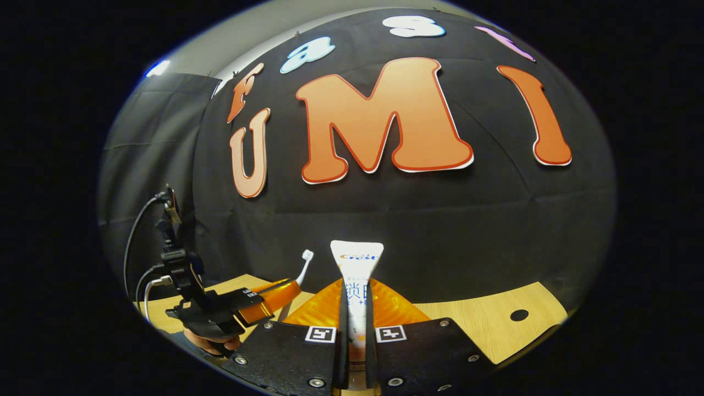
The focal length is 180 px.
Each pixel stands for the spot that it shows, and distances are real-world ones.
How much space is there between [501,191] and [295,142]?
0.446 metres

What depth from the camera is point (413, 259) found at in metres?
0.318

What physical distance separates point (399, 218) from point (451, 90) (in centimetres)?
30.2

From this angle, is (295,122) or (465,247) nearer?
(465,247)

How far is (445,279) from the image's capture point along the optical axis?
0.299m

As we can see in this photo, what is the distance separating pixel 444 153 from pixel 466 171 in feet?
0.166

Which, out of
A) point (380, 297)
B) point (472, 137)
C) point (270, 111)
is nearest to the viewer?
point (380, 297)

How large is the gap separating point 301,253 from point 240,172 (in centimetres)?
37.9

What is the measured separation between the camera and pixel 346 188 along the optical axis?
1.129 feet

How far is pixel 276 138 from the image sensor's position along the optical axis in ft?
1.326

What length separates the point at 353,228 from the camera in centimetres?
35.6

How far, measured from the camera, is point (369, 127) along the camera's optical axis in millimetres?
299

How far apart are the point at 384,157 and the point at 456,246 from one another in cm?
23.0

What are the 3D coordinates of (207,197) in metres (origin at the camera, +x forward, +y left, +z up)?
(0.587, 0.663, 0.027)

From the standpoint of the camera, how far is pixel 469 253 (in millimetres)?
271

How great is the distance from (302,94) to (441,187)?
1.322ft

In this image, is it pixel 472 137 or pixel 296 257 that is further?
pixel 296 257

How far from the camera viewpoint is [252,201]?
497 millimetres

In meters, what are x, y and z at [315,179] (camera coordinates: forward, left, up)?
(0.367, 0.083, 0.057)

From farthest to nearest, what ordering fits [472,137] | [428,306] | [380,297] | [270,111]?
[270,111]
[428,306]
[472,137]
[380,297]

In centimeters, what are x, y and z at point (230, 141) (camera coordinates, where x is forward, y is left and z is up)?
(54.8, 51.2, 28.7)

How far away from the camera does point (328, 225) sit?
381 millimetres
